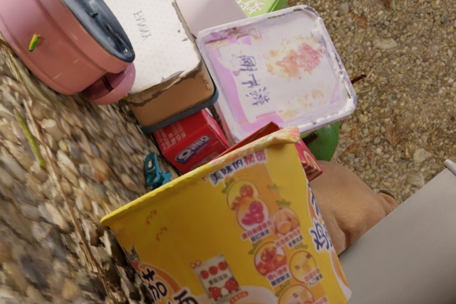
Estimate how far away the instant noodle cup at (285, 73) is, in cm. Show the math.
Opposite edges: (214, 105), (344, 67)
True size ≈ 14.7 cm
Size in pixels = √((344 - 214)² + (105 - 67)²) = 135 px
Focal length ≈ 720 px
Distance = focal length · true size / size in pixels = 720 · 14.7 / 135 = 78.4 cm
